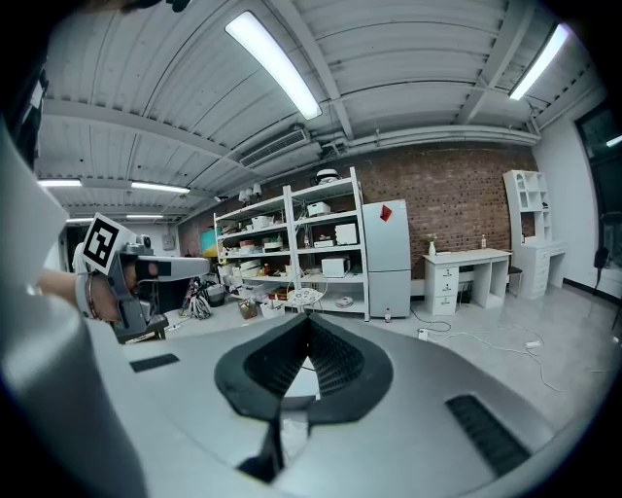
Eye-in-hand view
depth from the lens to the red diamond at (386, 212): 1.62 m.
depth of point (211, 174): 2.81 m.
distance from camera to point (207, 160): 2.23 m.
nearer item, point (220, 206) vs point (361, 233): Point (361, 233).
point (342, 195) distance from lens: 2.34 m.
